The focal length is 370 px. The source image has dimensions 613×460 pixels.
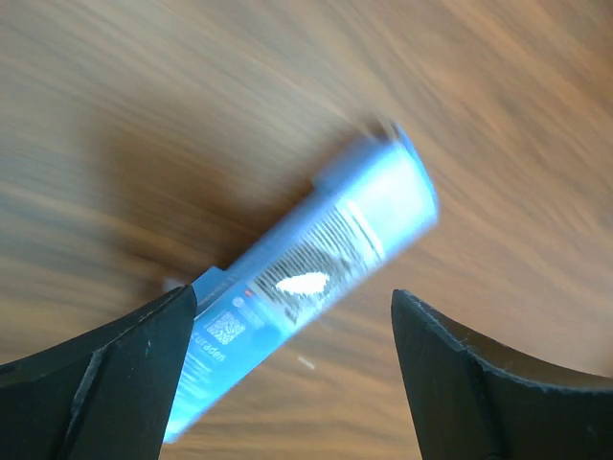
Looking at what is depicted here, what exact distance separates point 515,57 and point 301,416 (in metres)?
0.24

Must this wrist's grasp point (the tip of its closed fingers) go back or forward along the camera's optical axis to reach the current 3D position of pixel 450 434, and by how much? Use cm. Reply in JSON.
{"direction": "back", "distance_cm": 6.3}

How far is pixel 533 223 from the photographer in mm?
249

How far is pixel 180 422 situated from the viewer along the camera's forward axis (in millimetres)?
153

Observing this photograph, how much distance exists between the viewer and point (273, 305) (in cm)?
15.2

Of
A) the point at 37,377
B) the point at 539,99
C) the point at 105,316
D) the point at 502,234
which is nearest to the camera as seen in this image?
the point at 37,377

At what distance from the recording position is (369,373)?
0.24 metres

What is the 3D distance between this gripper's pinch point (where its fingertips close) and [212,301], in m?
0.03

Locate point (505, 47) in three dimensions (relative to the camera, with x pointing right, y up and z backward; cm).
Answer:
(10.1, 9.7, -19.3)

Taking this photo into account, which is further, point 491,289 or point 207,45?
point 491,289

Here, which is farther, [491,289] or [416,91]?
[491,289]

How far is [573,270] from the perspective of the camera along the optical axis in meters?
0.28

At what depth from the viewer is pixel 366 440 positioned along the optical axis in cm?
26.1

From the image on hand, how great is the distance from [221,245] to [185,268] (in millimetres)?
19

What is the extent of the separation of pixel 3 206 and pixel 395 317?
151 mm

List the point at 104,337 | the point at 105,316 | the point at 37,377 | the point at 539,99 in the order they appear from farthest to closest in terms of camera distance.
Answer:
the point at 539,99
the point at 105,316
the point at 104,337
the point at 37,377

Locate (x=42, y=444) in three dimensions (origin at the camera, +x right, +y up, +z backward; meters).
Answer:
(-0.046, -0.036, -0.064)

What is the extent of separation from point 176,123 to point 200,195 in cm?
3.1

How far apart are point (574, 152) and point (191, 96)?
0.24 m

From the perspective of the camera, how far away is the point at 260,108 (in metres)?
0.16

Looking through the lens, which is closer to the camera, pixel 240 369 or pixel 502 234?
pixel 240 369

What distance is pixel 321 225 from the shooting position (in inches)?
5.89

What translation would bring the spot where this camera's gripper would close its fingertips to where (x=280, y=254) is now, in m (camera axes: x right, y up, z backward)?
(-0.005, 0.016, -0.002)

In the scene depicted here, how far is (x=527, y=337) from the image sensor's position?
291mm

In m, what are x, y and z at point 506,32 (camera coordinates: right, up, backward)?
(0.100, 0.104, -0.190)

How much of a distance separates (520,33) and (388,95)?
0.276 ft

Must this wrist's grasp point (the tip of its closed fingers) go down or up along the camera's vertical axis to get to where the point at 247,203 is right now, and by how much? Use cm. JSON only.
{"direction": "up", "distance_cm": 3.8}
